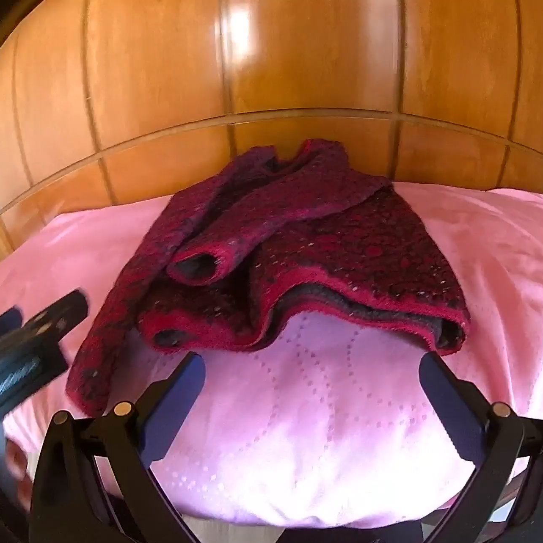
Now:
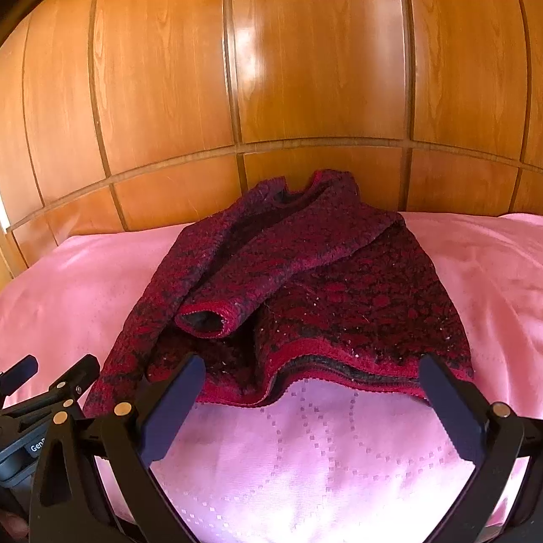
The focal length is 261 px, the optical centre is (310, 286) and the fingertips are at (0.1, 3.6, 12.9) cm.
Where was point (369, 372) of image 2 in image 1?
[368, 305]
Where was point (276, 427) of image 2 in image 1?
[272, 374]
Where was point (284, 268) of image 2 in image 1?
[278, 215]
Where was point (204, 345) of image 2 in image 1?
[196, 293]
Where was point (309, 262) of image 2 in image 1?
[302, 212]
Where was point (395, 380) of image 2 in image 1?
[394, 317]
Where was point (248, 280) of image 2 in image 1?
[242, 225]
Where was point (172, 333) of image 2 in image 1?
[163, 286]
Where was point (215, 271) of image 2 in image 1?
[206, 226]
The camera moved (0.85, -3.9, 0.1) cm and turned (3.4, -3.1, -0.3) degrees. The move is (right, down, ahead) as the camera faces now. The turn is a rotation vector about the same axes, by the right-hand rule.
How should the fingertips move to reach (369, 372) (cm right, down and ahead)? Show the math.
In image 1: (368, 305)
Lens distortion: too large to triangulate
Depth by eye ≈ 19.4 cm
Right of the camera ≈ 4.7 cm
Down from the camera ≈ 6.8 cm
Offset = (right, down, depth) − fingertips = (4.7, 6.8, 19.4) − (0.1, 3.6, 12.9) = (4.6, 3.2, 6.5) cm
Between the fingers? no
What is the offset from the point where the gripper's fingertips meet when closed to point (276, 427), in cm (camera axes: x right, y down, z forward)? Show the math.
In image 1: (272, 374)
Lens distortion: too large to triangulate
Depth by eye ≈ 20.8 cm
Right of the camera ≈ -3.0 cm
Down from the camera ≈ 12.6 cm
Offset = (right, down, depth) − fingertips = (-3.0, 12.6, 20.8) − (0.1, 3.6, 12.9) = (-3.1, 9.0, 7.9) cm
Between the fingers? no
